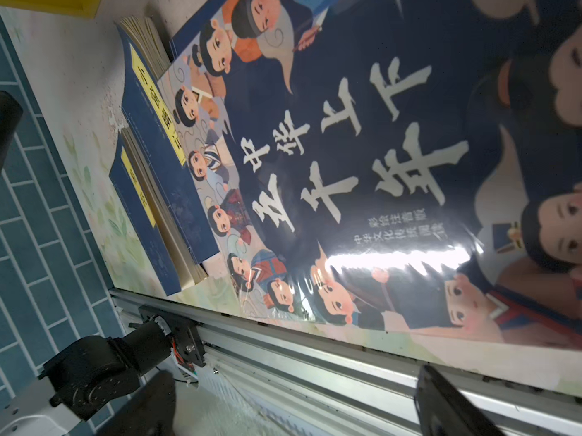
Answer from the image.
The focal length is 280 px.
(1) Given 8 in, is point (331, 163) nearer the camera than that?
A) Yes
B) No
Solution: A) Yes
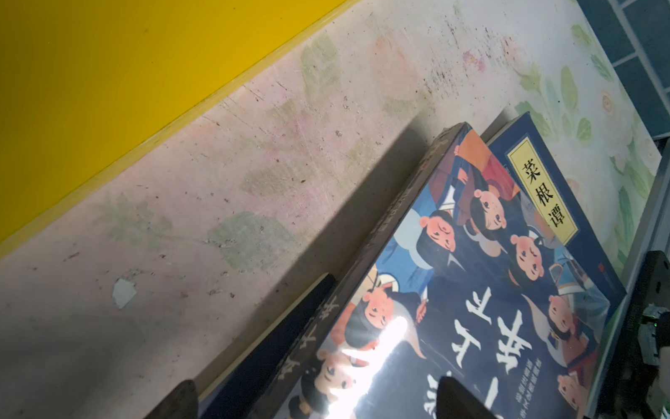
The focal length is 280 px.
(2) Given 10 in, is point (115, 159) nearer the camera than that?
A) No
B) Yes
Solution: B) Yes
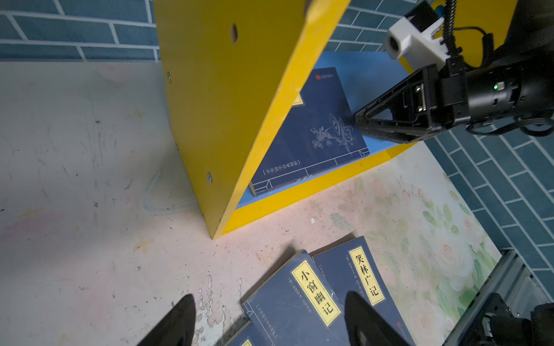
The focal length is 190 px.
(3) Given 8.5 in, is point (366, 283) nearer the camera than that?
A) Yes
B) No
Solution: B) No
